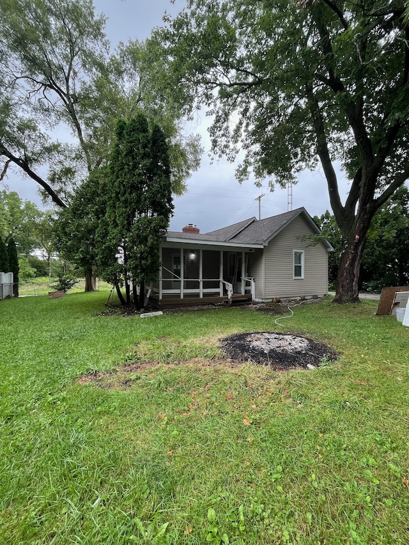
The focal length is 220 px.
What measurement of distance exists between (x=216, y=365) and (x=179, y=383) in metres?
0.77

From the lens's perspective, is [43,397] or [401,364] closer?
[43,397]

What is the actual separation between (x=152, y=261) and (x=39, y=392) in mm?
5262

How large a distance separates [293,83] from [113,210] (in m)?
7.07

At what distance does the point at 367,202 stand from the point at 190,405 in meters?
9.61

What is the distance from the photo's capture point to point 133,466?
5.79ft

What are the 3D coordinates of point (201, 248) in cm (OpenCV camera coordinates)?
(-12, -100, 942)

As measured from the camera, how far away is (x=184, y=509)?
4.74 feet

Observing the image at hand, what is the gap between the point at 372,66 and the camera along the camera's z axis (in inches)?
239

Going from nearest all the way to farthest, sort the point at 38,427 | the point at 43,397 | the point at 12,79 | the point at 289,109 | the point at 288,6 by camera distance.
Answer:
the point at 38,427 < the point at 43,397 < the point at 288,6 < the point at 289,109 < the point at 12,79

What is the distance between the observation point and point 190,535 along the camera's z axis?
1.30 metres

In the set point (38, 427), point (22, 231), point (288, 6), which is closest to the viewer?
point (38, 427)

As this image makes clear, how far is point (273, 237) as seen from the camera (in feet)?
35.0

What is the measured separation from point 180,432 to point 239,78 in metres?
11.3

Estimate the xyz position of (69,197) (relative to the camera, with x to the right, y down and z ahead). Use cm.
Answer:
(-569, -317, 942)

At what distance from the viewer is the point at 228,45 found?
7.51 metres

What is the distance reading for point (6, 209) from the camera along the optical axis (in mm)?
24219

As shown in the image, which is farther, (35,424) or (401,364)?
(401,364)

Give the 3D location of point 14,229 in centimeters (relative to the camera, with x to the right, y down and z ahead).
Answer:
(-2329, -525, 2742)

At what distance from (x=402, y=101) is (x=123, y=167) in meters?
8.55

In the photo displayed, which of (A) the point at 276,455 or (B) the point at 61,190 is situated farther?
(B) the point at 61,190

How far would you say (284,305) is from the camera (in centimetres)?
1016

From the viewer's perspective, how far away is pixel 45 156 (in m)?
12.5
